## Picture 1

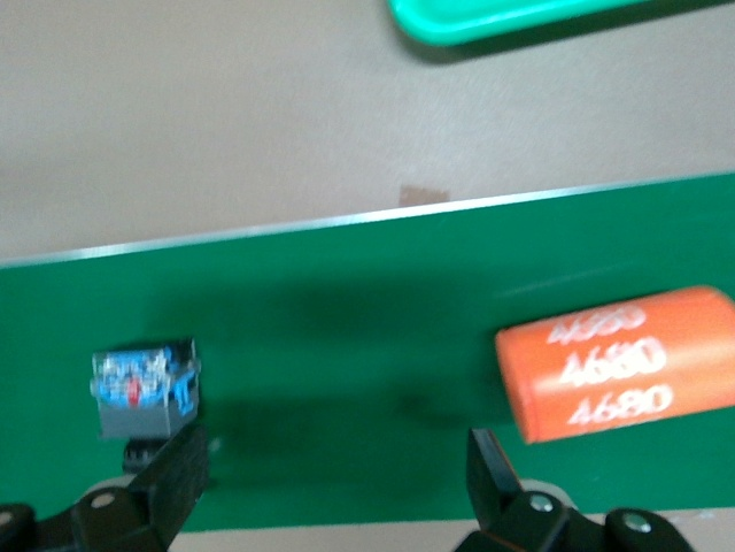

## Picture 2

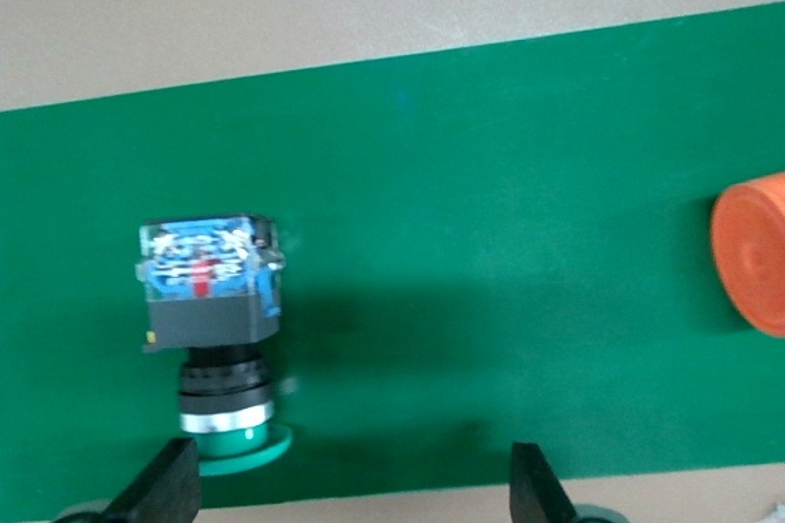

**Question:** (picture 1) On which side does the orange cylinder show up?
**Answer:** Right.

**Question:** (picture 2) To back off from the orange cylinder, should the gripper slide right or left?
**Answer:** Left.

